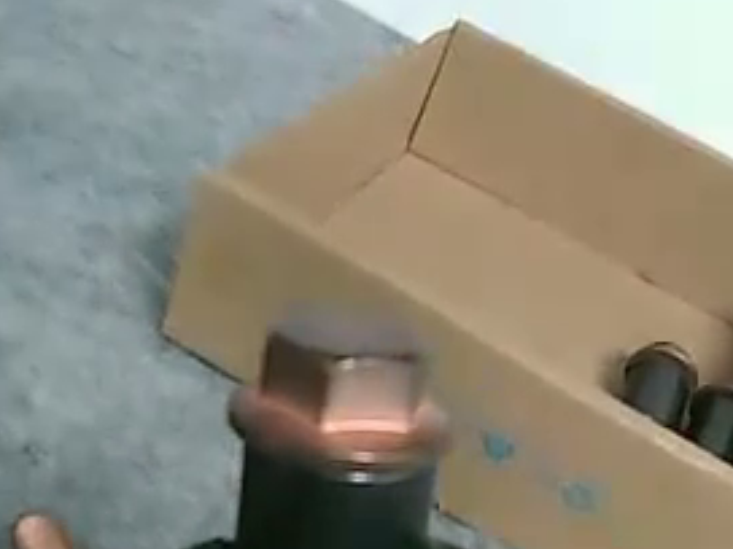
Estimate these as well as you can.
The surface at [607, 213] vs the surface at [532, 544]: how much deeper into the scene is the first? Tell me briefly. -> Estimated 11.7 centimetres.
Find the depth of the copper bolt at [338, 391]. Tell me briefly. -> Roughly 10.6 centimetres from the viewpoint.
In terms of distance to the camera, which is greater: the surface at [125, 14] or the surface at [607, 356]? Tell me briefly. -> The surface at [125, 14], I'd say.
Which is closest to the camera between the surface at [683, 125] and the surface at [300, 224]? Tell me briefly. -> The surface at [300, 224].
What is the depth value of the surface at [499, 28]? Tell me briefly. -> I'd say 48.4 centimetres.
